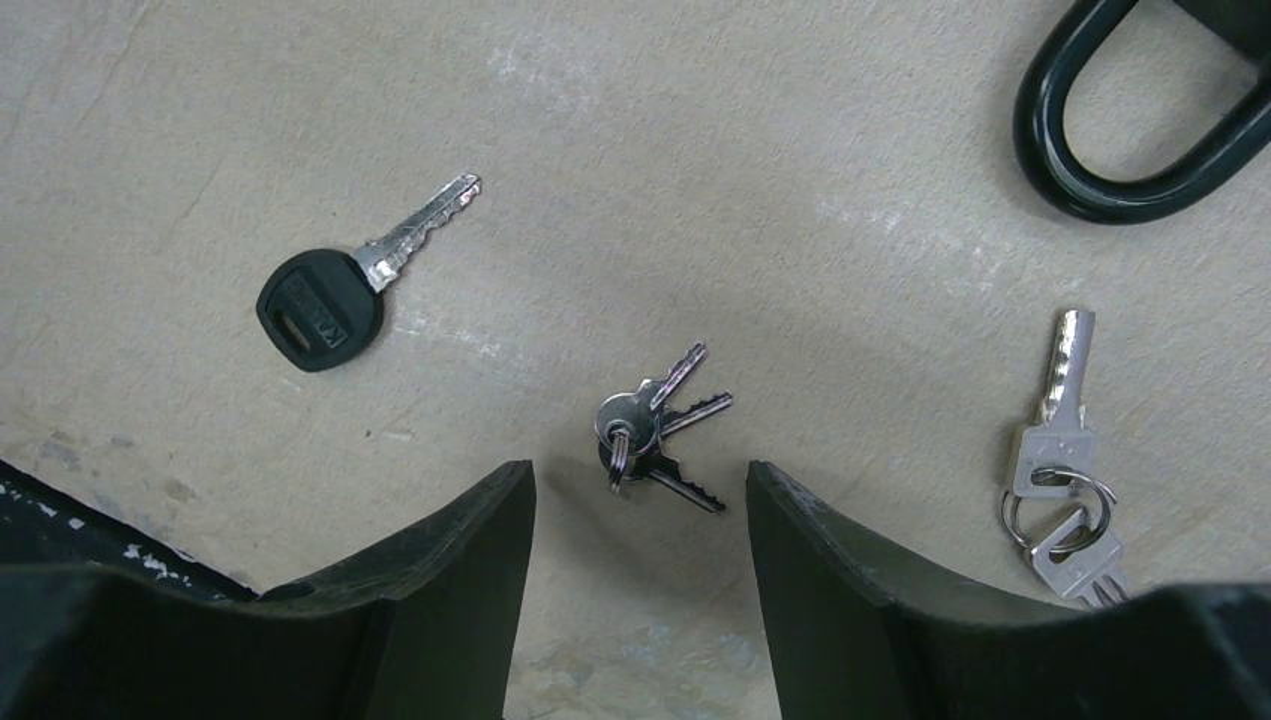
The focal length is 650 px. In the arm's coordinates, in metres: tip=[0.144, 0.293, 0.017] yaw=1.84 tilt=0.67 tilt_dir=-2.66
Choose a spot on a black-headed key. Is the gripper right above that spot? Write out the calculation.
Black-headed key: at (319, 306)
Going straight down, the gripper lands at: (643, 476)
Offset right in the image ≈ -0.075 m
Offset up in the image ≈ 0.039 m
Image right, in the arm's axes = (cos(yaw), sin(yaw)) = (cos(1.84), sin(1.84)) = (-0.266, 0.964)
Image up, in the arm's axes = (-sin(yaw), cos(yaw)) = (-0.964, -0.266)
Move = offset right × image right + offset up × image up = -0.075 × (-0.266, 0.964) + 0.039 × (-0.964, -0.266) = (-0.018, -0.083) m
Goal = tip + move = (0.144, 0.293) + (-0.018, -0.083) = (0.126, 0.210) m
Length of the move = √((-0.018)² + (-0.083)²) = 0.085 m
Lined up (within 0.02 m)? 0.085 ≥ 0.02, so no
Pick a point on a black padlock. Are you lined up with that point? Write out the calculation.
Black padlock: at (1105, 201)
Going straight down, the gripper lands at: (643, 476)
Offset right in the image ≈ 0.088 m
Offset up in the image ≈ 0.061 m
Image right, in the arm's axes = (cos(yaw), sin(yaw)) = (cos(1.84), sin(1.84)) = (-0.266, 0.964)
Image up, in the arm's axes = (-sin(yaw), cos(yaw)) = (-0.964, -0.266)
Move = offset right × image right + offset up × image up = 0.088 × (-0.266, 0.964) + 0.061 × (-0.964, -0.266) = (-0.082, 0.069) m
Goal = tip + move = (0.144, 0.293) + (-0.082, 0.069) = (0.062, 0.362) m
Length of the move = √((-0.082)² + 0.069²) = 0.107 m
Lined up (within 0.02 m)? 0.107 ≥ 0.02, so no
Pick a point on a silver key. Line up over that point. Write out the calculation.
Silver key: at (1057, 443)
Going straight down, the gripper lands at: (643, 476)
Offset right in the image ≈ 0.089 m
Offset up in the image ≈ 0.012 m
Image right, in the arm's axes = (cos(yaw), sin(yaw)) = (cos(1.84), sin(1.84)) = (-0.266, 0.964)
Image up, in the arm's axes = (-sin(yaw), cos(yaw)) = (-0.964, -0.266)
Move = offset right × image right + offset up × image up = 0.089 × (-0.266, 0.964) + 0.012 × (-0.964, -0.266) = (-0.035, 0.083) m
Goal = tip + move = (0.144, 0.293) + (-0.035, 0.083) = (0.109, 0.376) m
Length of the move = √((-0.035)² + 0.083²) = 0.090 m
Lined up before the move (within 0.02 m)? 0.090 ≥ 0.02, so no
